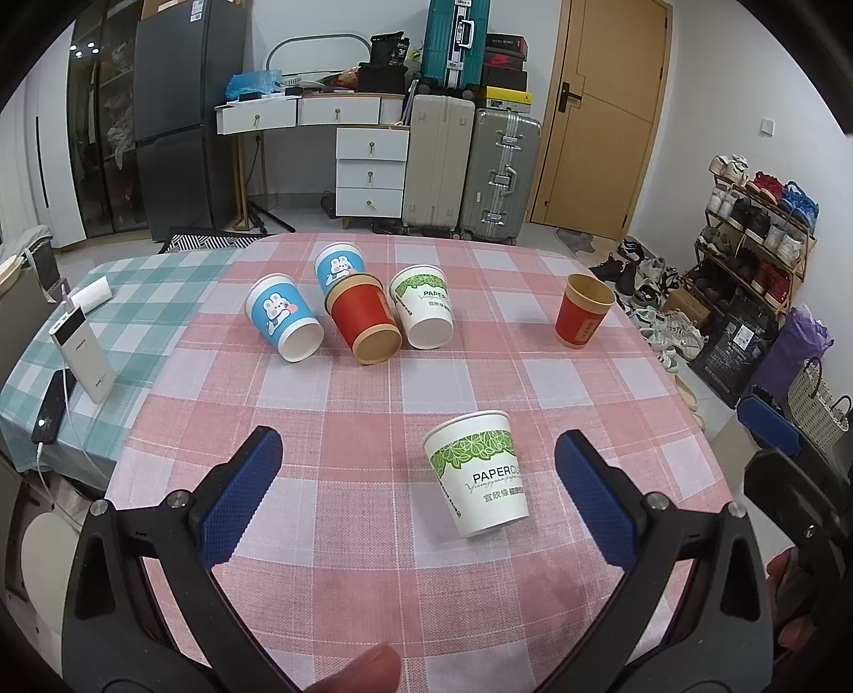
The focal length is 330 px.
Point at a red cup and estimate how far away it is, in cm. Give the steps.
Pixel: (356, 304)
Edges: (346, 277), (379, 362)
Size in pixels = sqrt((379 - 346)^2 + (362 - 277)^2) = 91 px
Physical size: about 10.5 cm
Depth = focal length * physical size / size in pixels = 330 * 10.5 / 91 = 38.1 cm
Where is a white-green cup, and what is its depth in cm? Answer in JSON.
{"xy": [469, 451], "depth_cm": 22.5}
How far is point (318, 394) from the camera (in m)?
0.325
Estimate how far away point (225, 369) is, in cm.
33.1
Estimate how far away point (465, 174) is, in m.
1.550
